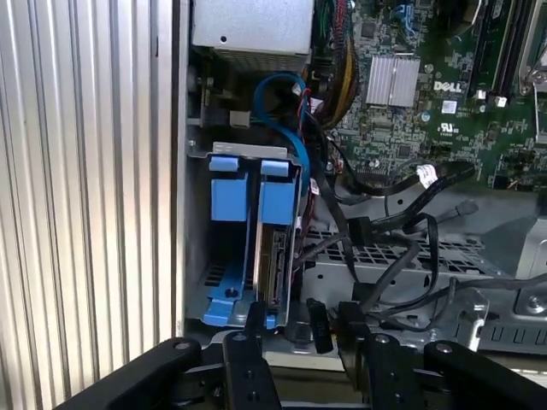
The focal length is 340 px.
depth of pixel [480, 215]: 35.5 cm.
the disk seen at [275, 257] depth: 22.3 cm.
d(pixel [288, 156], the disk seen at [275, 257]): 6.7 cm.
